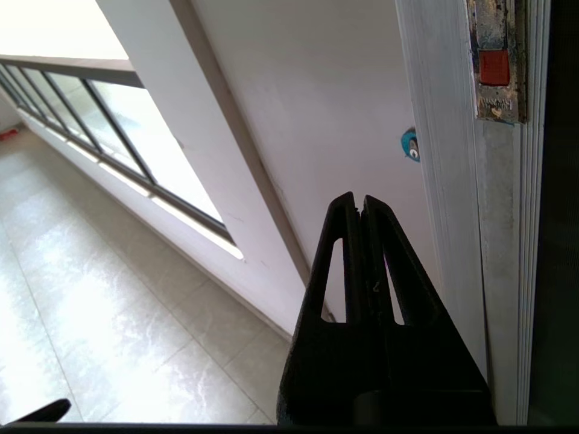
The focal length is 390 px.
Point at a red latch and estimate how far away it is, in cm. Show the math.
Pixel: (493, 67)
Edge pixels: (493, 50), (494, 86)
Span in the image = sqrt((494 - 493)**2 + (86 - 50)**2) = 36 px
Real span ~ 1.6 cm
Distance = focal length * real span / span in the image = 390 * 1.6 / 36 = 17.3 cm
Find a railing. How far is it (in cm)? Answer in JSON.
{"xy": [120, 120], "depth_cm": 189.6}
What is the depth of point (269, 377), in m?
1.727
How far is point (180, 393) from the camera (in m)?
1.803
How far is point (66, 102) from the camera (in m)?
2.585
